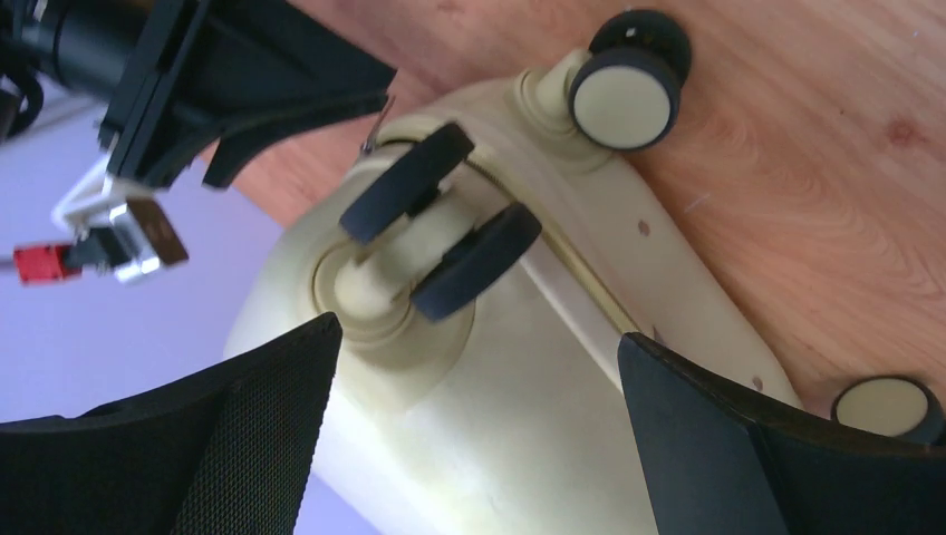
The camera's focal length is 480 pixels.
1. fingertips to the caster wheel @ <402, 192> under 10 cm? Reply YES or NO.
YES
